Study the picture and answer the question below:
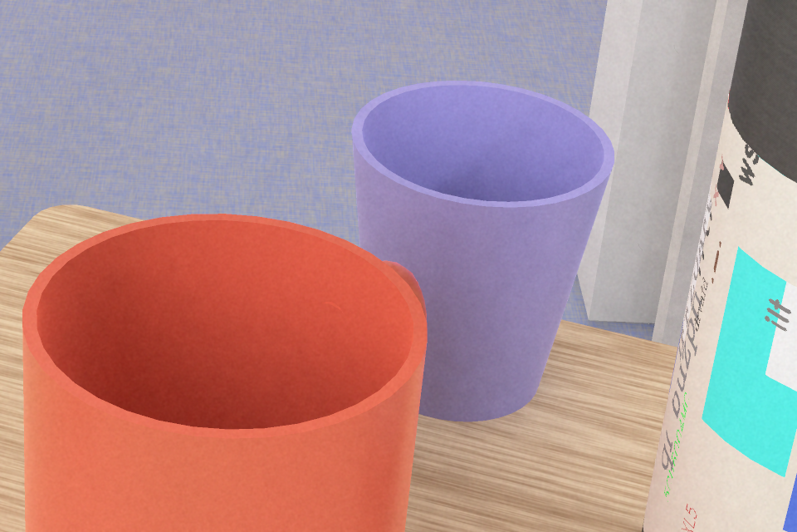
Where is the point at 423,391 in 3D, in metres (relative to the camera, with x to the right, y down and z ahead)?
(0.007, 0.037, 0.568)

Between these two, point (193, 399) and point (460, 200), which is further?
point (460, 200)

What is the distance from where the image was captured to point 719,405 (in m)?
0.424

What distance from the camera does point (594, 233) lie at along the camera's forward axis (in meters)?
2.264

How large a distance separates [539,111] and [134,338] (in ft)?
0.552

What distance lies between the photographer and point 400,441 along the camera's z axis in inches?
16.34

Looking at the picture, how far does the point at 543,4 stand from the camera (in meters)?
3.040

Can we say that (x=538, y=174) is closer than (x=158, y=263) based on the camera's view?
No

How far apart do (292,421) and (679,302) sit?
169.0 cm

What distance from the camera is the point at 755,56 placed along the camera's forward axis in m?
0.394

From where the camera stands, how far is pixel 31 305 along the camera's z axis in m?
0.418

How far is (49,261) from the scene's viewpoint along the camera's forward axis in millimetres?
626

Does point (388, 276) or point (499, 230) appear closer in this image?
point (388, 276)

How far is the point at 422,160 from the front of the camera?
587 mm

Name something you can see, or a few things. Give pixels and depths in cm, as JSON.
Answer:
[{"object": "cup", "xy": [476, 247], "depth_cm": 53.0}]

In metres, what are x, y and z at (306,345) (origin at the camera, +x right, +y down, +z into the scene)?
(-0.022, 0.019, 0.469)

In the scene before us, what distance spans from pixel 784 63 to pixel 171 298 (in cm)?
16.0

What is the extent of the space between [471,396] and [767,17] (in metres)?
0.205
